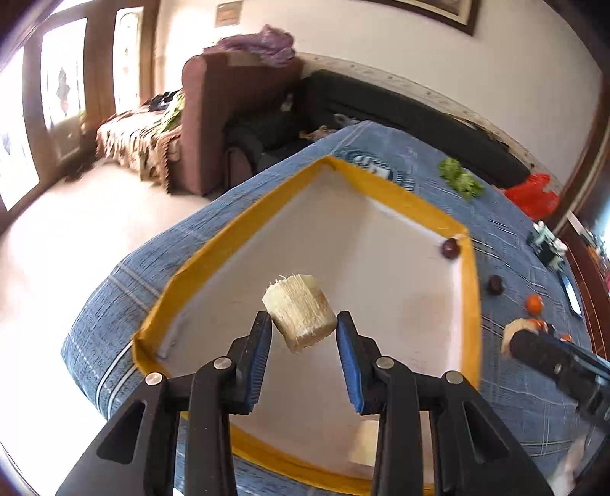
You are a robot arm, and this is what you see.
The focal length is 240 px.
Relative to the camera, pixel (303, 436) sits at a depth of 11.9 centimeters.
Given pixel (259, 345) and pixel (183, 393), the farther one from the lens is pixel (259, 345).
Along the camera's viewing axis, pixel (328, 384) is 14.7 centimeters out.
Pixel (328, 384) and pixel (203, 318) are 10.3 centimeters apart.
Depth-wise, pixel (338, 89) exceeds pixel (203, 318) by 110.2 centimeters.
Taking depth into account, pixel (183, 393) and pixel (303, 436) are 9.8 centimeters apart.
As far as I can tell, pixel (114, 167) is 150.3 centimeters from the camera.
